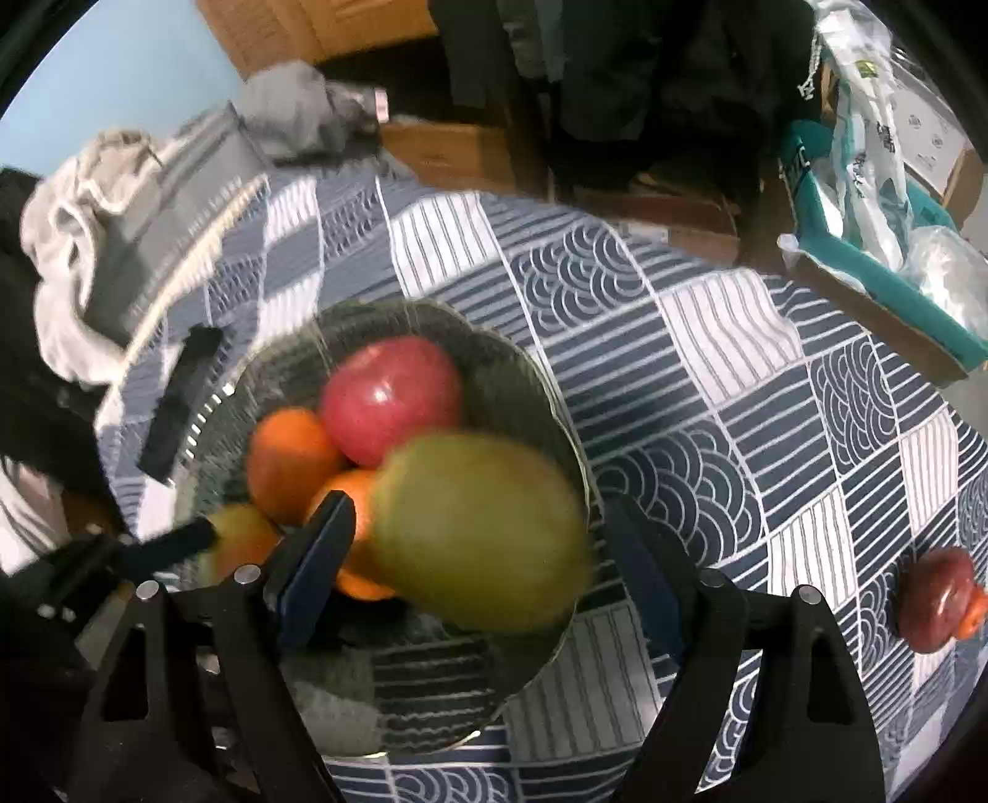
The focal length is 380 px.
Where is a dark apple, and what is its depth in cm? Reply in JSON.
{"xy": [399, 388], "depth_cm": 16.7}
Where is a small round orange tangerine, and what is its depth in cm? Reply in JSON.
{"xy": [293, 456], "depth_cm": 17.5}
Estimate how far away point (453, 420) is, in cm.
18.0
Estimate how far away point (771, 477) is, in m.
0.142
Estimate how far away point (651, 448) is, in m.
0.177
